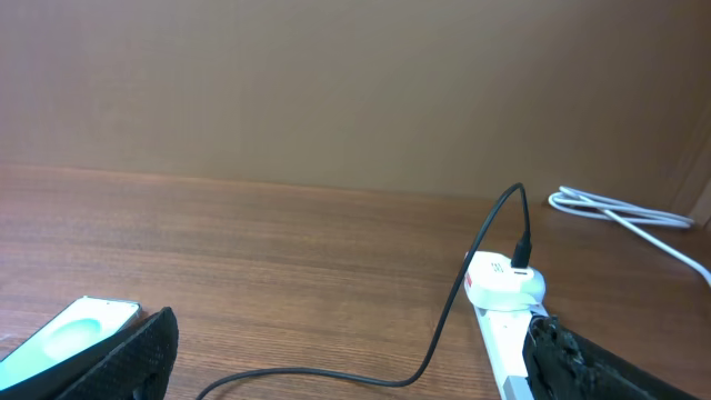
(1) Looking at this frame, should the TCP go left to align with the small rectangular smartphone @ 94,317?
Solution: Yes.
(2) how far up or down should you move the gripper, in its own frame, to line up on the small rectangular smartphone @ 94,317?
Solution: Down by 0.163 metres.
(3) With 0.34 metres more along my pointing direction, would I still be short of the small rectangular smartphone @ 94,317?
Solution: No.
